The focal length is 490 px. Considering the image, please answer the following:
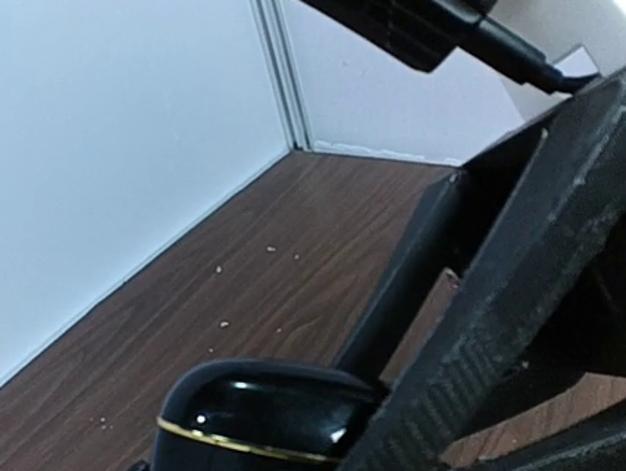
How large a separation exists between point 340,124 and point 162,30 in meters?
0.301

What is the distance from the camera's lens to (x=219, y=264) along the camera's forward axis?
51.3 cm

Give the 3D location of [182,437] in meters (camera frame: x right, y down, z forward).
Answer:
(-0.022, 0.034, 0.077)

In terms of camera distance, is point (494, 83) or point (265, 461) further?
point (494, 83)

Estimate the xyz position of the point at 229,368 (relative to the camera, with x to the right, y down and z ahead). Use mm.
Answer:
(-14, 23, 82)

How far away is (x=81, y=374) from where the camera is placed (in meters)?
0.406

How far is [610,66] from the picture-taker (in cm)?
9.2

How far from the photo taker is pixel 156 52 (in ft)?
1.790

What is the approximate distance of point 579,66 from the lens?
101 mm

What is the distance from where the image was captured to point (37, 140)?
17.51 inches

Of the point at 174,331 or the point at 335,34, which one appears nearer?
the point at 174,331

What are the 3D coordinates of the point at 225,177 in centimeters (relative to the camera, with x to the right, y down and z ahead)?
(-12.0, -8.0, 67.3)

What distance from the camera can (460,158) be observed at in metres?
0.639

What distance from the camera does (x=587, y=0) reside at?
0.290 feet

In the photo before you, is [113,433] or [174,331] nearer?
[113,433]

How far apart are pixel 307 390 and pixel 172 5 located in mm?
589

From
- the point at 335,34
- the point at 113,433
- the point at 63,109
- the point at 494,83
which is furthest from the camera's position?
the point at 335,34

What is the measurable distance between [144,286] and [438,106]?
1.394ft

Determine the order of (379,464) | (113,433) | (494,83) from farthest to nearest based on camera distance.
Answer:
(494,83) → (113,433) → (379,464)

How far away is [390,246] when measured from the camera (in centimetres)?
48.1

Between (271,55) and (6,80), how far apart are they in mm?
400

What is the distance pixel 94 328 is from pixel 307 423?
1.461ft
